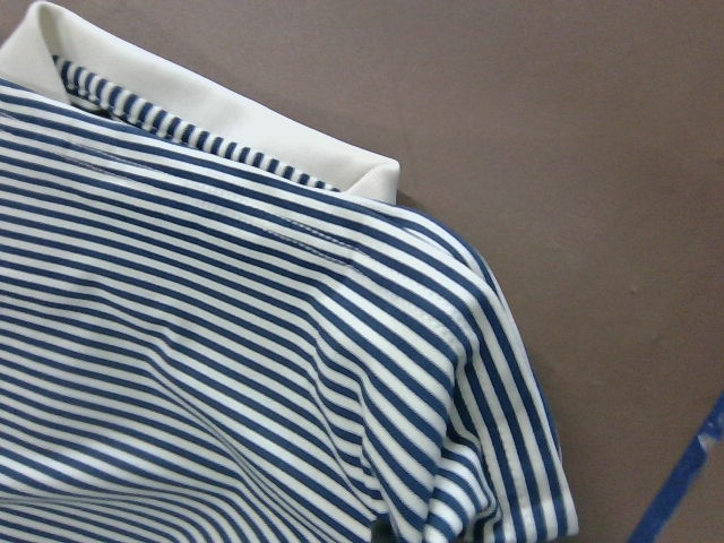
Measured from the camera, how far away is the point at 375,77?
22.4 centimetres

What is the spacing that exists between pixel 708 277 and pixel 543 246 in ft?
0.23

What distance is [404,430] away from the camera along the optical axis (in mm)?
176

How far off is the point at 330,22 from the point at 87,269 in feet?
0.50

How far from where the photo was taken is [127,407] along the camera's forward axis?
9.19 inches

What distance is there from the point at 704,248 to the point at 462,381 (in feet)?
0.41

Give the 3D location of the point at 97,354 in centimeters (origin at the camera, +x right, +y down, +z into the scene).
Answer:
(-11.8, 3.8, 23.2)

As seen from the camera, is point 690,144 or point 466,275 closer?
point 466,275

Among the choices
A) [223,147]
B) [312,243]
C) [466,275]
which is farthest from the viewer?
[223,147]

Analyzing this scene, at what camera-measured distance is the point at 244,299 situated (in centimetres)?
22.2

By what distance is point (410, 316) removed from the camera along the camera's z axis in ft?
0.60

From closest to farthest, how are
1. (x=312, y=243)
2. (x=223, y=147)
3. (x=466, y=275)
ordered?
(x=466, y=275)
(x=312, y=243)
(x=223, y=147)

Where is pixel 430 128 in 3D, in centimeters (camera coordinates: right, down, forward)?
(2.9, -6.0, 22.4)

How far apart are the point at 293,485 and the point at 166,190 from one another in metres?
0.13

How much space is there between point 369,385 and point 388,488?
3.5 centimetres

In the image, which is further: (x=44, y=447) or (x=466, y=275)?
(x=44, y=447)

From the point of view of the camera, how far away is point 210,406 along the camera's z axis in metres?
0.22

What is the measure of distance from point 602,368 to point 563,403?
0.02 metres

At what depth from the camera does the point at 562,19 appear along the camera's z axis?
0.22m

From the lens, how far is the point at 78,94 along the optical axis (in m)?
0.22

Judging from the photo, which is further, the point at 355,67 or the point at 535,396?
the point at 355,67

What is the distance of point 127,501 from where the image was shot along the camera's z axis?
0.23 meters

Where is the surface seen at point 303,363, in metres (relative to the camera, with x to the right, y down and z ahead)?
(-0.025, 0.039, 0.216)
